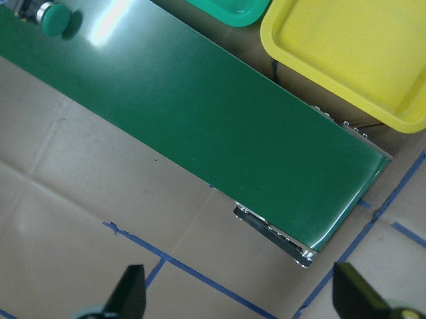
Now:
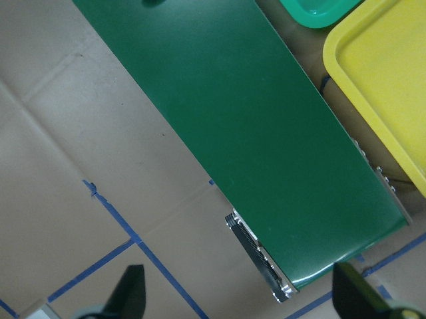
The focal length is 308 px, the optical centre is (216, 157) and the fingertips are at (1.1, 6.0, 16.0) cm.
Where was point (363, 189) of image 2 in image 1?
[338, 145]
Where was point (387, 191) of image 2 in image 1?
[360, 139]
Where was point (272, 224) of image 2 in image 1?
[273, 203]
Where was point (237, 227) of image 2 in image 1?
[246, 216]
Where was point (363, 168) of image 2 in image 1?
[331, 127]
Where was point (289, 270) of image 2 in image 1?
[303, 236]
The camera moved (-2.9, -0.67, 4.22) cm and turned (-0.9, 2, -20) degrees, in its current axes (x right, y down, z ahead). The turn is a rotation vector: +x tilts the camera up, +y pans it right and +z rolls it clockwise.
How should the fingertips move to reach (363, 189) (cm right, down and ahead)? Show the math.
Match in image 1: (338, 145)
Lens distortion: small
Without the rotation = (338, 145) rotated by (0.9, -2, 20) degrees = (324, 180)
Shift in x = 324 − 363 = -39 px
Pixels from centre = 324 − 216 = 108 px
Depth = (focal length × move right − pixels from centre × move ahead) ÷ shift = (308 × (-2.9) − 108 × 4.22) ÷ (-39) = (-893.2 − 455.76) ÷ (-39) = -1348.96 ÷ (-39) = 34.6 cm
Right of the camera = (x − centre x) × depth ÷ focal length = (363 − 216) × 34.6 ÷ 308 = 16.5 cm
Down from the camera = (y − centre y) × depth ÷ focal length = (189 − 157) × 34.6 ÷ 308 = 3.6 cm
Offset = (right, down, depth) − fingertips = (16.5, 3.6, 34.6) − (1.1, 6.0, 16.0) = (15.4, -2.4, 18.6) cm
Is that point where the fingertips would close? no
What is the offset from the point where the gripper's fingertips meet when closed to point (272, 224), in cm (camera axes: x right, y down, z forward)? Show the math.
Match in image 1: (273, 203)
Lens distortion: small
Without the rotation = (273, 203) rotated by (0.9, -2, 20) degrees = (244, 213)
Shift in x = 244 − 272 = -28 px
Pixels from centre = 244 − 216 = 28 px
Depth = (focal length × move right − pixels from centre × move ahead) ÷ shift = (308 × (-2.9) − 28 × 4.22) ÷ (-28) = (-893.2 − 118.16) ÷ (-28) = -1011.36 ÷ (-28) = 36.1 cm
Right of the camera = (x − centre x) × depth ÷ focal length = (272 − 216) × 36.1 ÷ 308 = 6.6 cm
Down from the camera = (y − centre y) × depth ÷ focal length = (224 − 157) × 36.1 ÷ 308 = 7.9 cm
Offset = (right, down, depth) − fingertips = (6.6, 7.9, 36.1) − (1.1, 6.0, 16.0) = (5.5, 1.9, 20.1) cm
Is that point where the fingertips would close? no
